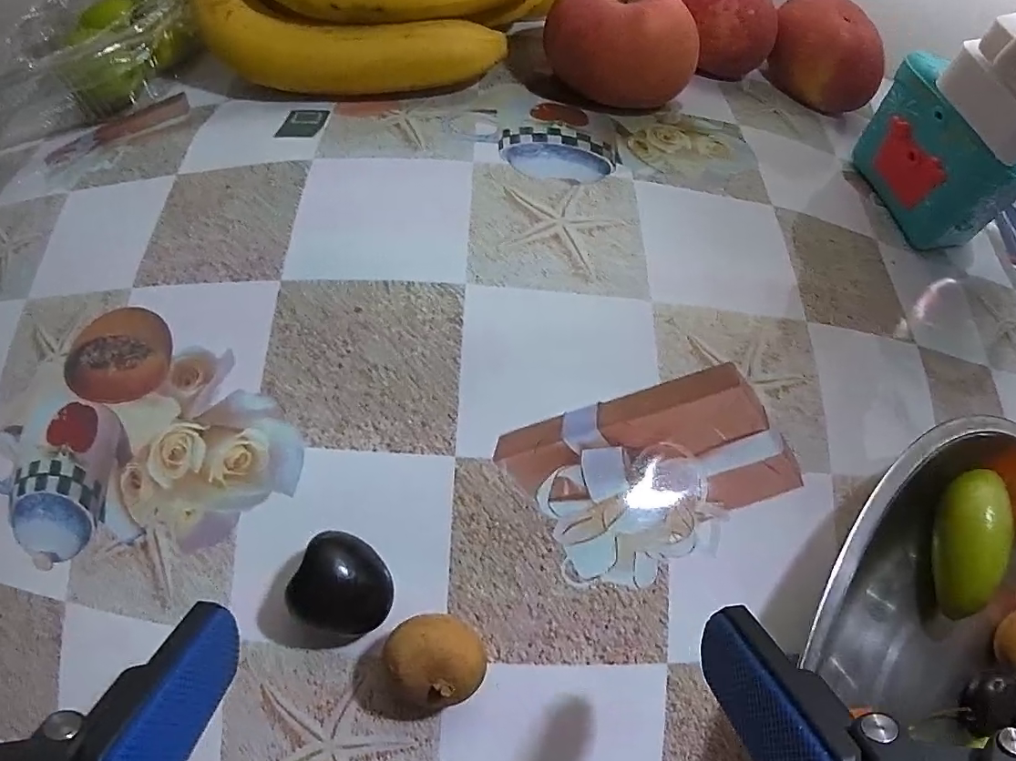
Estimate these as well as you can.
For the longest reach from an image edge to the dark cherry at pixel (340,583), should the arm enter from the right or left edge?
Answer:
right
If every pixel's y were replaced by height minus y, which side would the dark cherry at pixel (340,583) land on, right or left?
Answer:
left
